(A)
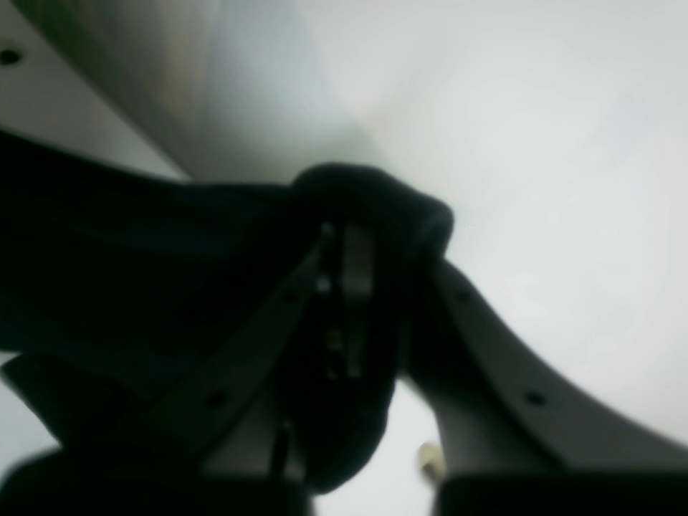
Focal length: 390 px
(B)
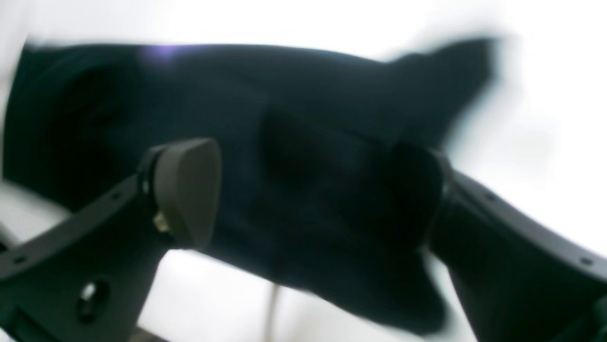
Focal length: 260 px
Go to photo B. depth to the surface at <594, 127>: 0.140 meters
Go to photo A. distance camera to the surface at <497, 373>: 0.061 meters
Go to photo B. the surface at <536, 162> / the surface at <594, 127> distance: 0.033 meters
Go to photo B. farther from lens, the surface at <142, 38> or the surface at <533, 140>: the surface at <142, 38>
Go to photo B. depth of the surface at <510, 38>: 0.152 meters
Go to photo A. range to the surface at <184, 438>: 0.052 meters
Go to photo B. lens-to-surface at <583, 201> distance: 0.142 meters
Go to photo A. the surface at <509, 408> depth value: 0.054 meters
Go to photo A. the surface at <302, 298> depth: 0.089 meters
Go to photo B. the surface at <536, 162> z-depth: 0.149 meters
